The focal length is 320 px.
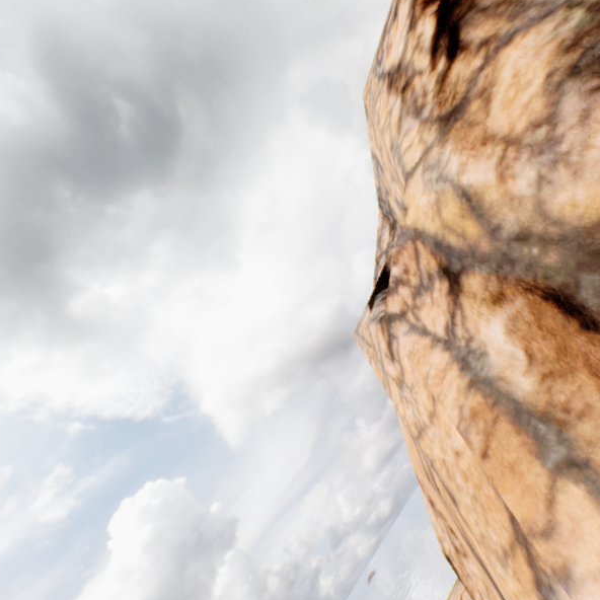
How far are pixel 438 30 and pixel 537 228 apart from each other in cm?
230

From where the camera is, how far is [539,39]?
2.01 metres

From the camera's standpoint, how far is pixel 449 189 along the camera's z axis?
2.67 meters

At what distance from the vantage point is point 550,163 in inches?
70.8

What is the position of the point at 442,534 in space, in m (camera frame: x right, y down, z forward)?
(3.51, 5.66, 7.64)

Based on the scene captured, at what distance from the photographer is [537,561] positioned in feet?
7.55

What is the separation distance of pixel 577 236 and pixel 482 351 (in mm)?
1255

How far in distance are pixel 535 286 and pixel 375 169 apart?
19.3ft

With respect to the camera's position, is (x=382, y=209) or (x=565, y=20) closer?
(x=565, y=20)

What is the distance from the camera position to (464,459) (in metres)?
3.07

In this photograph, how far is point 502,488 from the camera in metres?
2.32

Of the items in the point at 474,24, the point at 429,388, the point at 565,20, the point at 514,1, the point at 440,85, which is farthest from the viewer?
the point at 429,388

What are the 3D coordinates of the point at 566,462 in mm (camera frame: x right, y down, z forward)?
(1688, 1021, 1964)

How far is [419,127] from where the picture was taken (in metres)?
3.13

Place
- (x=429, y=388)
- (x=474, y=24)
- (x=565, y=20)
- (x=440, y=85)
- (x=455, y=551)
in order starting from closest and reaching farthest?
1. (x=565, y=20)
2. (x=474, y=24)
3. (x=440, y=85)
4. (x=429, y=388)
5. (x=455, y=551)

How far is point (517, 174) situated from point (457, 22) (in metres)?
1.75

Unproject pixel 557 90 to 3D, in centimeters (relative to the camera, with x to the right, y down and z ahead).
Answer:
(148, -118, 180)

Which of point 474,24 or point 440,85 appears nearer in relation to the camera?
point 474,24

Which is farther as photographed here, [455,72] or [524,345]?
[455,72]

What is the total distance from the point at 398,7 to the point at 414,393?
472 centimetres

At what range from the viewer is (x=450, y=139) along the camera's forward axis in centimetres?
265

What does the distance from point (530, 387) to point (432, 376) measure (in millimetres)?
1065

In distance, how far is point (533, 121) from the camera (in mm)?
1921
